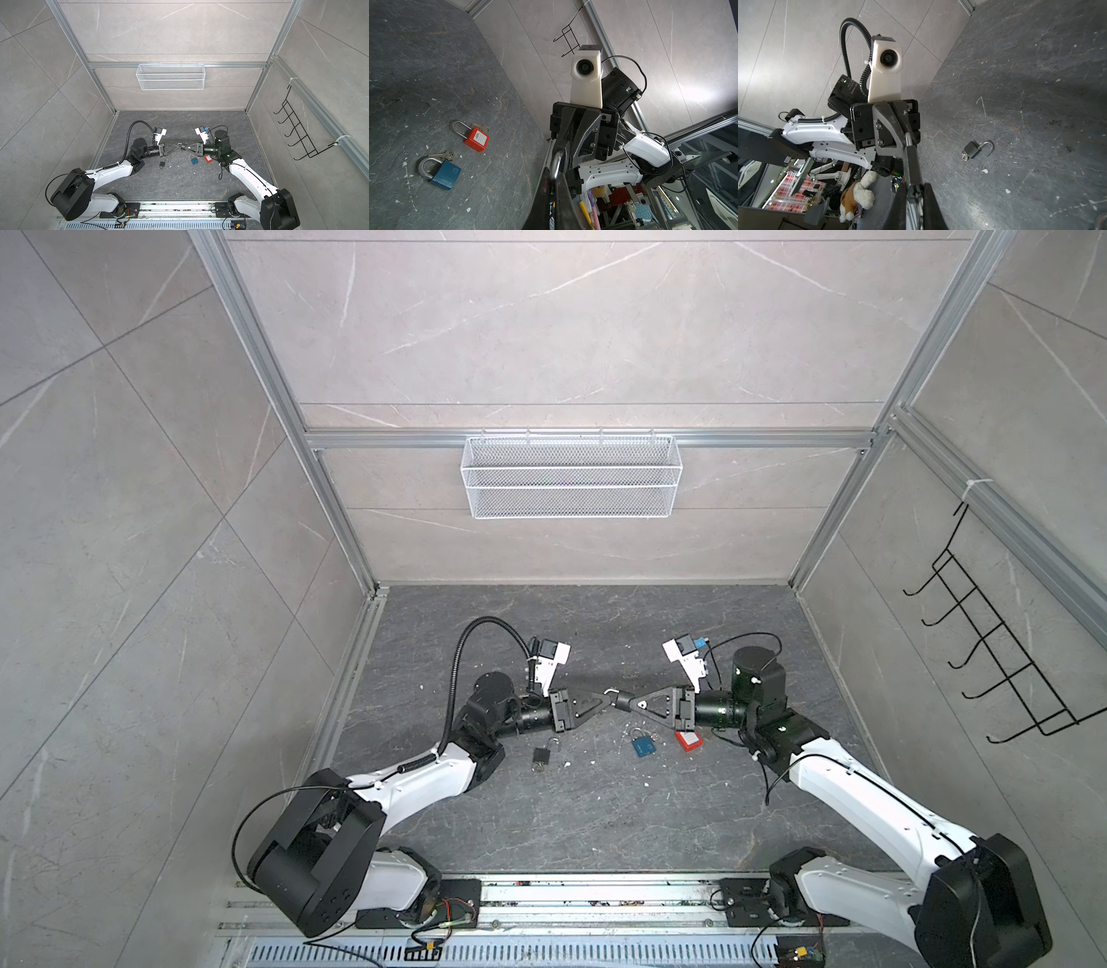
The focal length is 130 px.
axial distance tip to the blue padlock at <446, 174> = 9.6 centimeters
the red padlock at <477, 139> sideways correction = left: 17.9 centimeters
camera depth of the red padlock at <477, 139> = 30.8 centimeters
